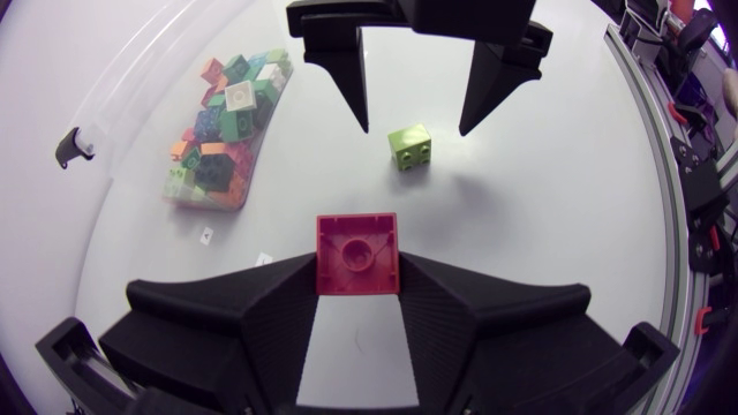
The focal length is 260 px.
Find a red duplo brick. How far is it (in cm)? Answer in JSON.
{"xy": [359, 253], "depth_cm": 10.3}
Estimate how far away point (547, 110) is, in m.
0.224
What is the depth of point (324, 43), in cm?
12.7
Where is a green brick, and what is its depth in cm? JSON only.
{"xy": [412, 148], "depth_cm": 20.4}
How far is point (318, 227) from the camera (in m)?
0.104
